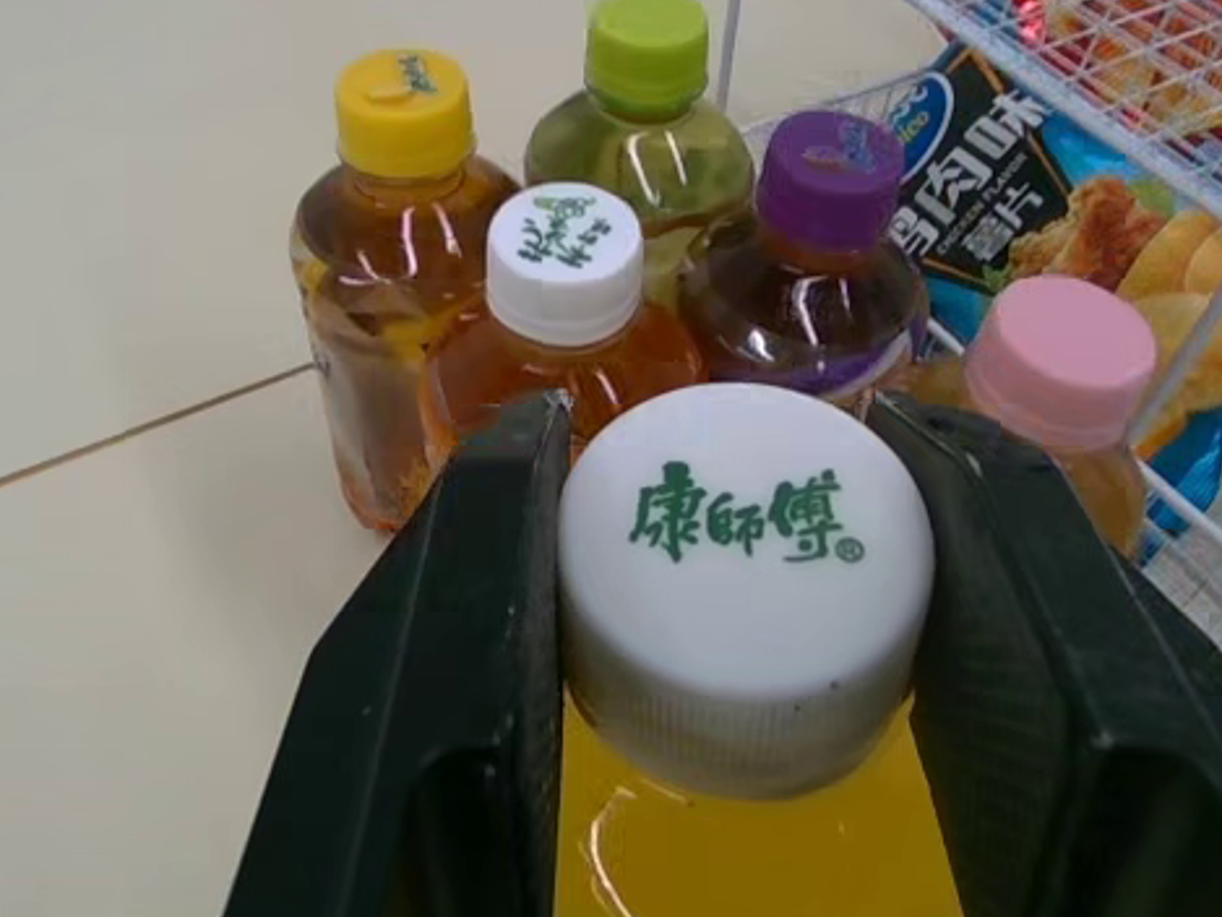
Q1. Considering only the image's vertical axis, to reach the white cap located at (743, 548), which way does the yellow cap located at (402, 100) need to move? Return JSON.
A1. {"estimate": "down"}

Q2. Judging by depth from the camera, is the white cap located at (743, 548) farther or closer than the pink cap located at (1061, 358)? Return JSON.
A2. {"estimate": "closer"}

Q3. Going by the photo, to move the pink cap located at (1061, 358) to where the yellow cap located at (402, 100) is, would you go right or left? Return JSON.
A3. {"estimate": "left"}

Q4. Keeping the white cap located at (743, 548) where it is, which way must the pink cap located at (1061, 358) be moved to reach it, right or left? Return JSON.
A4. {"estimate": "left"}

